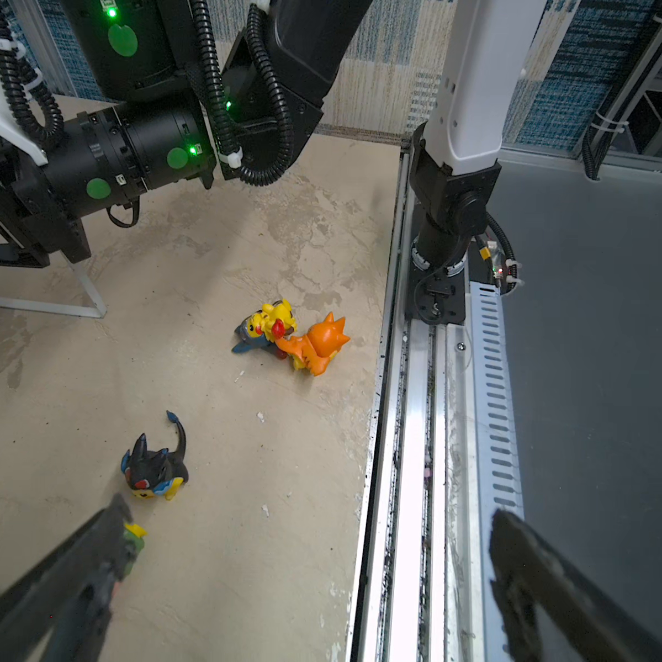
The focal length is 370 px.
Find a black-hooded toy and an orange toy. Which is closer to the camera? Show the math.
Black-hooded toy: at (155, 472), depth ≈ 28.7 cm
Orange toy: at (317, 345), depth ≈ 38.2 cm
Compare the depths: 28.7 < 38.2
Answer: black-hooded toy
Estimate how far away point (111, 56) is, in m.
0.22
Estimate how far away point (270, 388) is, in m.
0.39
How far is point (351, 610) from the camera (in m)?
0.29
